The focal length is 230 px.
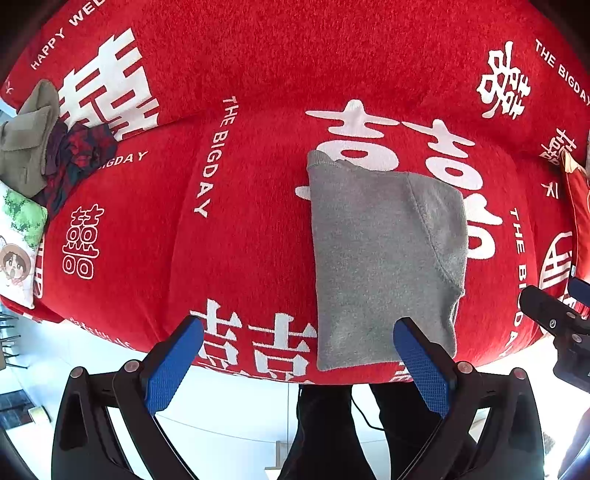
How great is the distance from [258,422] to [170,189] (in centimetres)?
97.7

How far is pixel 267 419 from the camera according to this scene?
79.5cm

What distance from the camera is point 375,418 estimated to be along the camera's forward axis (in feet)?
2.517

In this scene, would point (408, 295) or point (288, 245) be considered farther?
point (288, 245)

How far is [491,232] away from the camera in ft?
1.036

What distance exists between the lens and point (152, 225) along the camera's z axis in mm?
376

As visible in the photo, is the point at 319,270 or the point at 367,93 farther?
the point at 367,93

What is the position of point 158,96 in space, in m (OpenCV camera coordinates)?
(-0.308, -0.341, 0.352)

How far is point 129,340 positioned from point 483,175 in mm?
844

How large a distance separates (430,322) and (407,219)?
0.479 feet

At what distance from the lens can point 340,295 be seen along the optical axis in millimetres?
273

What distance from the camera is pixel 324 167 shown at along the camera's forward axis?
0.310 metres

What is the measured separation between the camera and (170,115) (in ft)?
1.310

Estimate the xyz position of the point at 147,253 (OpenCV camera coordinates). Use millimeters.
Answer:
(-282, 6, 365)

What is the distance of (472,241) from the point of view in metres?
0.315

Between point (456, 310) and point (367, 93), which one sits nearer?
point (456, 310)

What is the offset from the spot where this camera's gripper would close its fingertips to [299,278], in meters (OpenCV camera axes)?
(0.005, 0.006, 0.195)

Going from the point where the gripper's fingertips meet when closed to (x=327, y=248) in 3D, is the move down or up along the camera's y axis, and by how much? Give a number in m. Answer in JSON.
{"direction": "up", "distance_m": 0.037}

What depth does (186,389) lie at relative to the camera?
32.74 inches

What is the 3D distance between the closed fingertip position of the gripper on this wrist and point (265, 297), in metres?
0.204

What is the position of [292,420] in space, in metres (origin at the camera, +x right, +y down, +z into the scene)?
(-0.020, 0.733, 0.790)

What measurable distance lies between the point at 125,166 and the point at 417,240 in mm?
613

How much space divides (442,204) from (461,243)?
0.066 meters

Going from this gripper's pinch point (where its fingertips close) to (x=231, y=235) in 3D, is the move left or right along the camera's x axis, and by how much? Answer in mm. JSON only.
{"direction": "left", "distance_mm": 103}

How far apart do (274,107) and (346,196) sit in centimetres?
27.8
